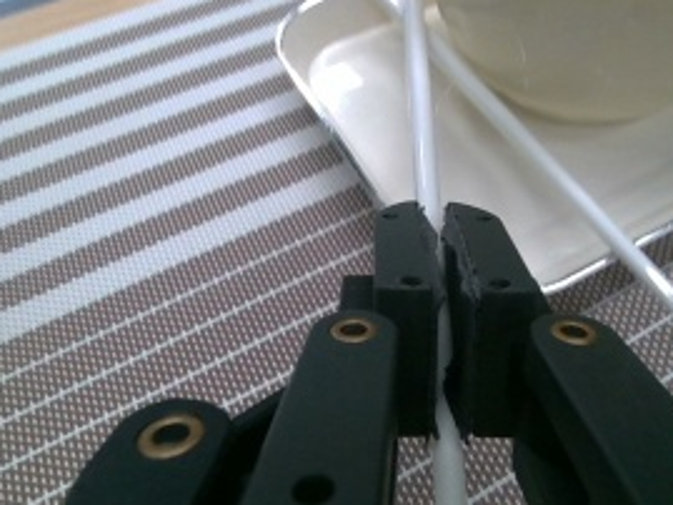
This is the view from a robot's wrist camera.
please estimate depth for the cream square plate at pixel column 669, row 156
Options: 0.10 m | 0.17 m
0.17 m
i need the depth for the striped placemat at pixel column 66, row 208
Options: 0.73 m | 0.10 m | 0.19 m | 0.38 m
0.19 m
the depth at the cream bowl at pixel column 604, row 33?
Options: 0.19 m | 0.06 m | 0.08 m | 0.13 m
0.13 m
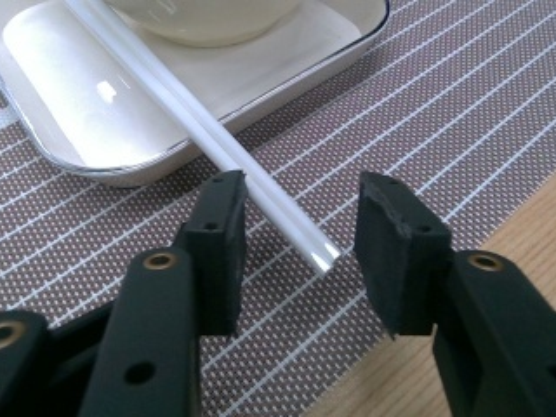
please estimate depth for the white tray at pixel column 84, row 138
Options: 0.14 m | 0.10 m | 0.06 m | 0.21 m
0.14 m
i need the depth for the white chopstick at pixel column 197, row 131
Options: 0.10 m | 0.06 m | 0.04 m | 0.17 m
0.10 m
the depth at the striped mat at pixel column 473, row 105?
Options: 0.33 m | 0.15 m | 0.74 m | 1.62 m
0.15 m
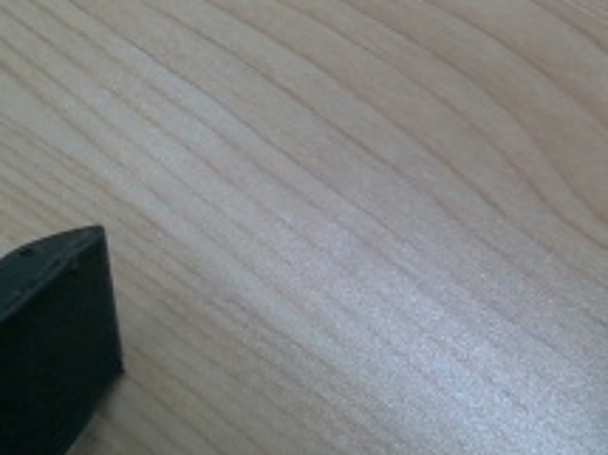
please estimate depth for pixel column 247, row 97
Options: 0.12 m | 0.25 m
0.12 m
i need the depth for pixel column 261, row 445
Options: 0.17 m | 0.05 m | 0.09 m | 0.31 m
0.09 m
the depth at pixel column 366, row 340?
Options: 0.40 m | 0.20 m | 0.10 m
0.10 m
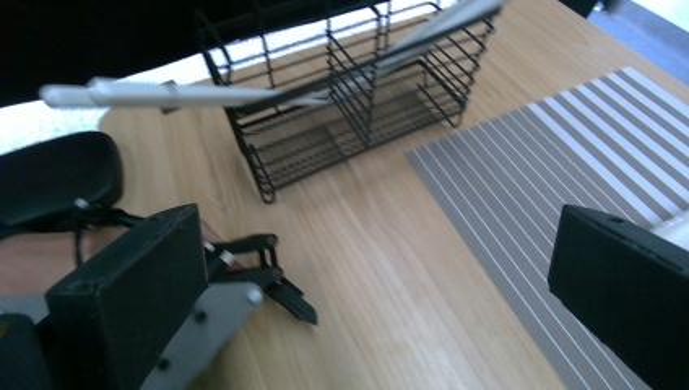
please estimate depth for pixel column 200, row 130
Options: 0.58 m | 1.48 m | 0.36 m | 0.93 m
0.36 m
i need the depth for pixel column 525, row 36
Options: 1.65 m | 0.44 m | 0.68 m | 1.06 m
0.44 m
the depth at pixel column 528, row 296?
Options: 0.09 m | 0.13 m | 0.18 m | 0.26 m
0.26 m
